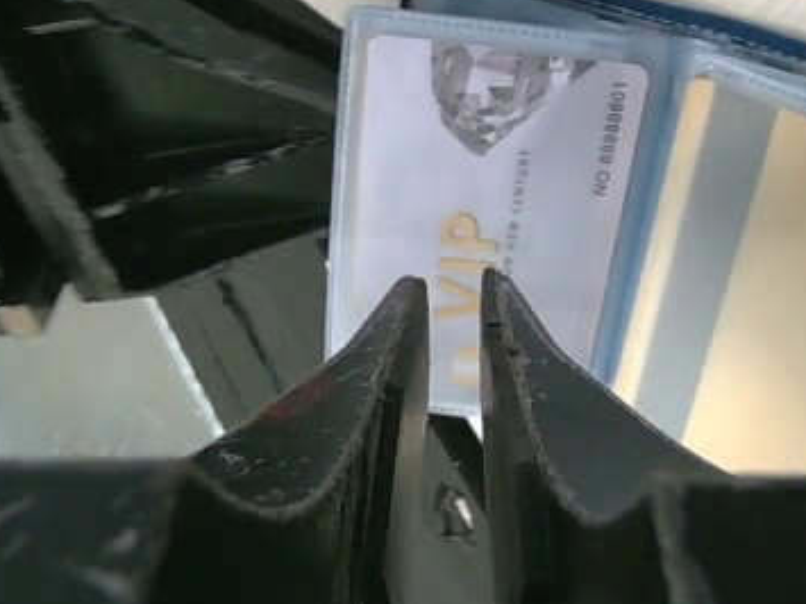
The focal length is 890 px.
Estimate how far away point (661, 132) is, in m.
0.175
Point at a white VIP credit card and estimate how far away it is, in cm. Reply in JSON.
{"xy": [484, 153], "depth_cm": 15.8}
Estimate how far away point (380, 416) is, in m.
0.090
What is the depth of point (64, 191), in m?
0.168
